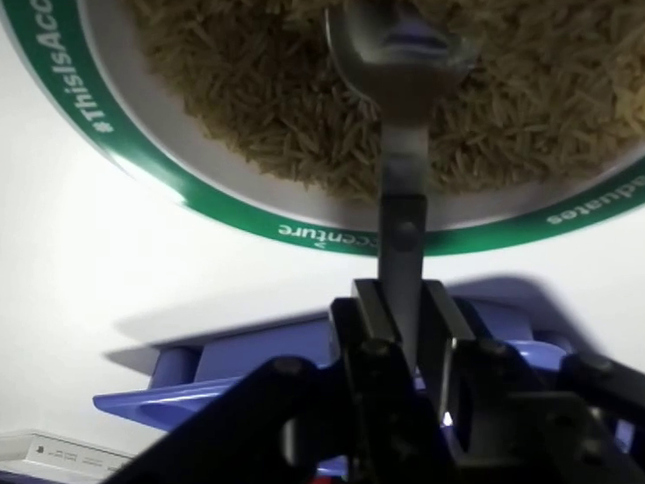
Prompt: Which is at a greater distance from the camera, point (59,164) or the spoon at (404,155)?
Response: point (59,164)

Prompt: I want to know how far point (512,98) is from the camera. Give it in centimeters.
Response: 14.5 centimetres

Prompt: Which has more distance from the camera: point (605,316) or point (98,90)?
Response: point (605,316)

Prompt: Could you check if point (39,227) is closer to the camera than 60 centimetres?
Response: yes

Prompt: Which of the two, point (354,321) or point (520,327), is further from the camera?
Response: point (520,327)

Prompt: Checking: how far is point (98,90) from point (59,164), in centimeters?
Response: 13.1 centimetres

